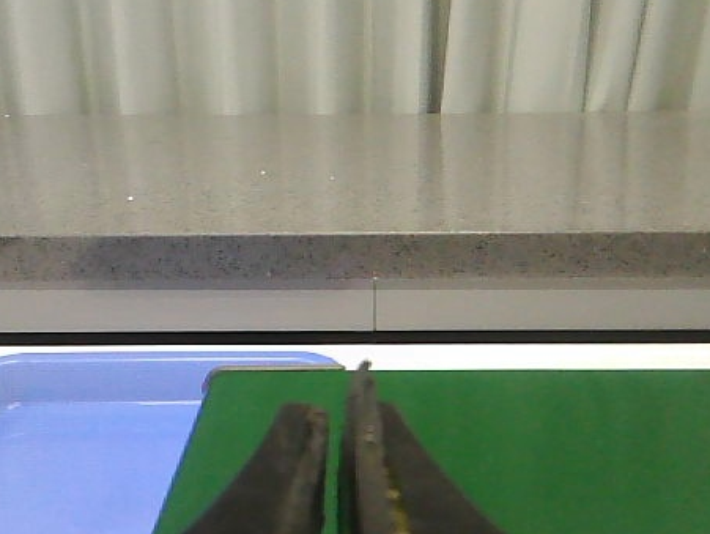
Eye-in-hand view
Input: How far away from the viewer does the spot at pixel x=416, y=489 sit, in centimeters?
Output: 8 cm
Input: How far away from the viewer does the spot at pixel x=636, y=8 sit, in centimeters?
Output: 110 cm
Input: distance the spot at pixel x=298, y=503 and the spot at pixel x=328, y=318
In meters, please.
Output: 0.55 m
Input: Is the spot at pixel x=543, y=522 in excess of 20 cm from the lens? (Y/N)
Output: Y
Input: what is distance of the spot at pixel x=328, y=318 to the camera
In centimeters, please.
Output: 63 cm
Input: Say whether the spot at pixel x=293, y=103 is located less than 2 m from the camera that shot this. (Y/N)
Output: Y
